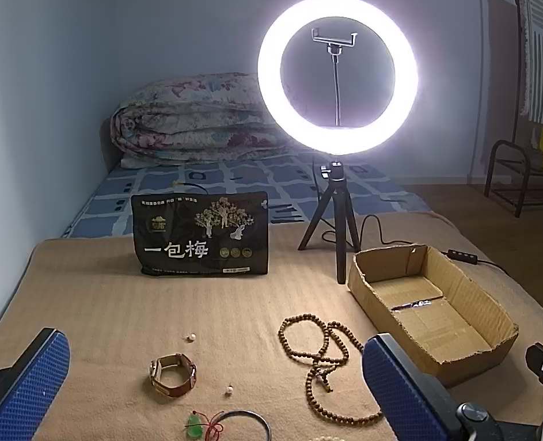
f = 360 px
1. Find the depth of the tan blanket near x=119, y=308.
51 cm.
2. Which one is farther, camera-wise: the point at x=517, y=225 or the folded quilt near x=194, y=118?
The point at x=517, y=225.
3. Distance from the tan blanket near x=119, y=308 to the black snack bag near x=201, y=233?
19 cm.
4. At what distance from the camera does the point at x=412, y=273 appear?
61 cm.
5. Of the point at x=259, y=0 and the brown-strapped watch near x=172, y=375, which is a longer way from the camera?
The point at x=259, y=0.
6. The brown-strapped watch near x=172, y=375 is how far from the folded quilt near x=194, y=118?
102 cm.
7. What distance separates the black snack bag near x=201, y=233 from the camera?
60 cm.
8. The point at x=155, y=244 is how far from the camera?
59 cm.
